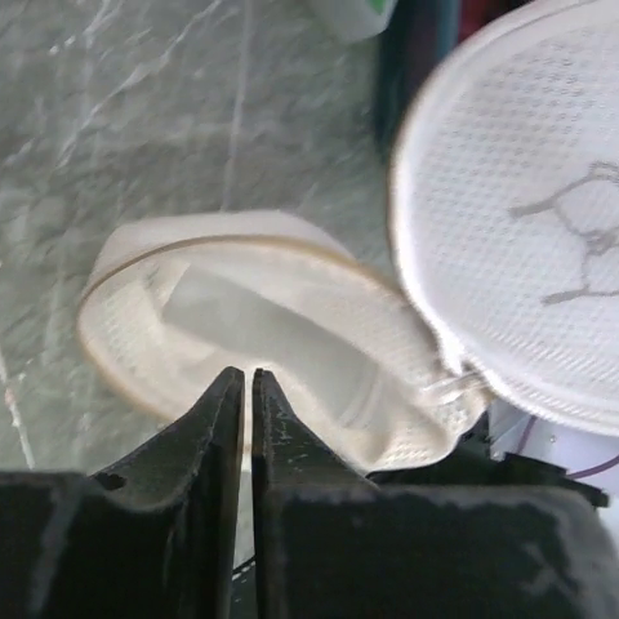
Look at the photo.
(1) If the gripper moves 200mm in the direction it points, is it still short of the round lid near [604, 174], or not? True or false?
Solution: False.
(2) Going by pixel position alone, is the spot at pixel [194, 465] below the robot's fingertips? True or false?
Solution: True.
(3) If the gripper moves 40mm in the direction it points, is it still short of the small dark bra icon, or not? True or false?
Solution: True.
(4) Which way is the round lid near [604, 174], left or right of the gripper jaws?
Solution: Right.
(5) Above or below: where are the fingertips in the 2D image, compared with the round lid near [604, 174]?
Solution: Below.
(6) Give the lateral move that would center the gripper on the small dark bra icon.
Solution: Right: 109mm.
